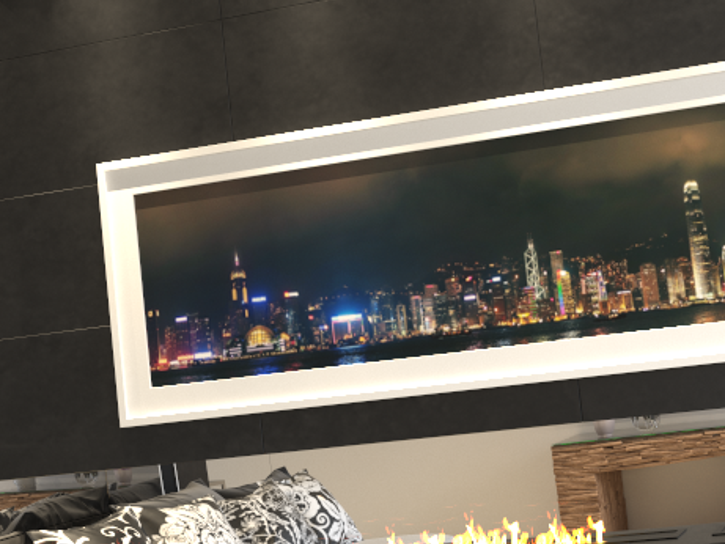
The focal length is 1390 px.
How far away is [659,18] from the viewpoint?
376cm

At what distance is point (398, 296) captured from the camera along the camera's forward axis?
4018 millimetres

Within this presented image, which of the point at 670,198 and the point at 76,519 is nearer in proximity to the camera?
the point at 670,198

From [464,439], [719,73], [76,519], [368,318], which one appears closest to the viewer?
[719,73]

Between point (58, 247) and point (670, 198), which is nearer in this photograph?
point (670, 198)

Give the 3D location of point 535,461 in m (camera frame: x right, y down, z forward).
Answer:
(0.53, 0.58, 4.24)

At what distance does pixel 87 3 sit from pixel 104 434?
1.33 meters

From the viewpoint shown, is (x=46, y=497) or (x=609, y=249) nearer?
(x=609, y=249)

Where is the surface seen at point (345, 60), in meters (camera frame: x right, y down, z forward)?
(-0.05, -0.62, 4.11)

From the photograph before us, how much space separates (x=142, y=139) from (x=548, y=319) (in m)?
1.39

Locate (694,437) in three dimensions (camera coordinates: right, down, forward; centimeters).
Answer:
(98, 49, 406)

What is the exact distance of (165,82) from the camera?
14.2ft

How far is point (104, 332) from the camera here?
4.38 m

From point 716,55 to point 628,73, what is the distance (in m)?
0.25

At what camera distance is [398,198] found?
4.03 meters

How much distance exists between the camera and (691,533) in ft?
13.3

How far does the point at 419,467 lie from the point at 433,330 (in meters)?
0.60

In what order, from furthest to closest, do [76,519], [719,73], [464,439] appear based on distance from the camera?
[76,519]
[464,439]
[719,73]

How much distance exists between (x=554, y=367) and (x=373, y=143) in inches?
32.9

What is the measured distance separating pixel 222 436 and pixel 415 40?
1301 millimetres

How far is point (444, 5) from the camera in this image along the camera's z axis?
157 inches

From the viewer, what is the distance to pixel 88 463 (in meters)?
4.39

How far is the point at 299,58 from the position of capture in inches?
164
